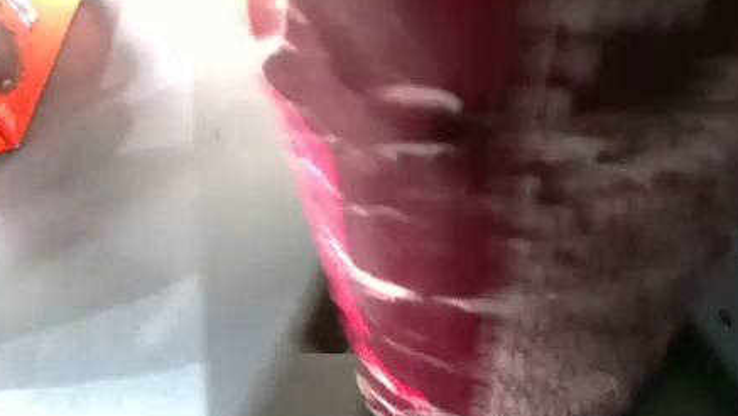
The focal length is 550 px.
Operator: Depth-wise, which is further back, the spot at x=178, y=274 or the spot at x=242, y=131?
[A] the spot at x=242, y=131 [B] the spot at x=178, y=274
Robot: [A]
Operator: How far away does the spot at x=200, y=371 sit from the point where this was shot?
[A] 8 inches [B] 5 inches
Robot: [A]
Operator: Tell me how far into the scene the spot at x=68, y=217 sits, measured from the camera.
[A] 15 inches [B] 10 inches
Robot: [B]
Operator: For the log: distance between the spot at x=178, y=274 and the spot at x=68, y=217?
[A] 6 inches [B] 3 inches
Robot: [B]
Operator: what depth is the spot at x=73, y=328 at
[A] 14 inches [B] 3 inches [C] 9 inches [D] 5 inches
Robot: [C]
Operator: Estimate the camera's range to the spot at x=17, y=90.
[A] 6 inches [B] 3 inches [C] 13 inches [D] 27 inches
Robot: [C]
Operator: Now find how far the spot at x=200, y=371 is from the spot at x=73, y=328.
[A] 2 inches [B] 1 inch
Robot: [A]
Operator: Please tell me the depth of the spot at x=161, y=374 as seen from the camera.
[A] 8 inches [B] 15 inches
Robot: [A]
